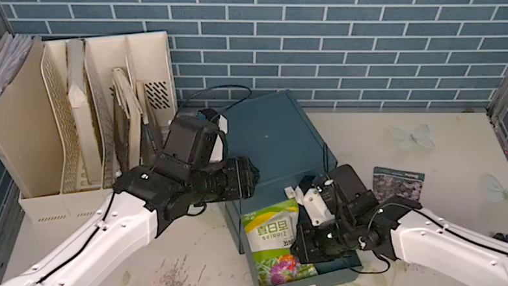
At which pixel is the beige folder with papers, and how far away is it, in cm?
(16, 101), 84.7 cm
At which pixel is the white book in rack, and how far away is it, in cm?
(79, 93), 88.9 cm
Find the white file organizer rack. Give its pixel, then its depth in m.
(120, 103), 0.959 m
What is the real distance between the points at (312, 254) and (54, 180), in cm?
55.7
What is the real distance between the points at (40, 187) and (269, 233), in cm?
47.5
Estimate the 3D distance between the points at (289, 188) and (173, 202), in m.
0.309
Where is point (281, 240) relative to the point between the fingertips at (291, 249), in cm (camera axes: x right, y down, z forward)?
-1.7, -1.4, 0.9
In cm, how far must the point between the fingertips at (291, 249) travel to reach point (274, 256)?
3.4
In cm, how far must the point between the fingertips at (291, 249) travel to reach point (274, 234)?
4.1
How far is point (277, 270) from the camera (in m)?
0.871
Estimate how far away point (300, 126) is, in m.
0.911
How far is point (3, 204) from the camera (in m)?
1.109
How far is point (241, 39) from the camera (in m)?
1.105
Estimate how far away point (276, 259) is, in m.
0.879
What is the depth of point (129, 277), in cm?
94.8
